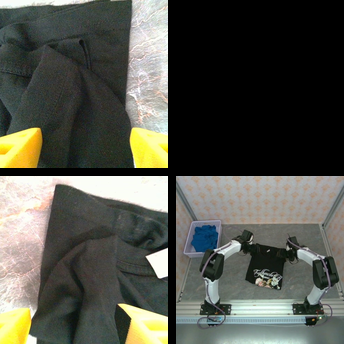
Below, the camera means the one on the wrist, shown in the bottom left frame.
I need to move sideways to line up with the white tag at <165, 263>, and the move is 10 cm to the right.
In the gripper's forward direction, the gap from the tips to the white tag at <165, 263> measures 6 cm.
